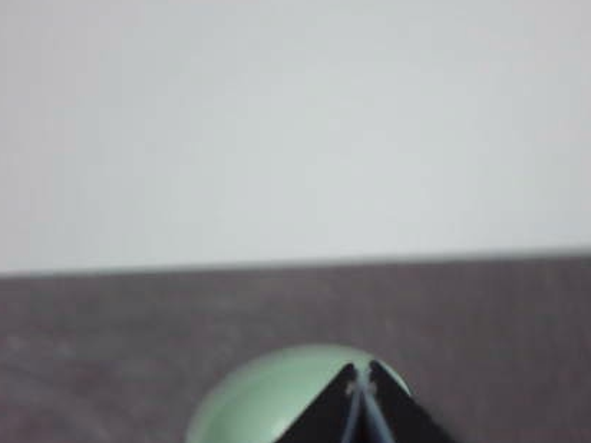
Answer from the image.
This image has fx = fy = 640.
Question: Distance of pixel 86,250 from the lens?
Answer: Depth: 913 mm.

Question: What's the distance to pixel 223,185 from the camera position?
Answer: Roughly 829 mm from the viewpoint.

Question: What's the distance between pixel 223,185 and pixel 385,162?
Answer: Best guess: 207 mm.

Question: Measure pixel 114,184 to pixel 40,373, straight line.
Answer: Approximately 277 mm.

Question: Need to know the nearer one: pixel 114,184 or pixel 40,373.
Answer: I'd say pixel 40,373.

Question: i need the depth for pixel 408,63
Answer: It's 719 mm away.

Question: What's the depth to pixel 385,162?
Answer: 771 mm or so.

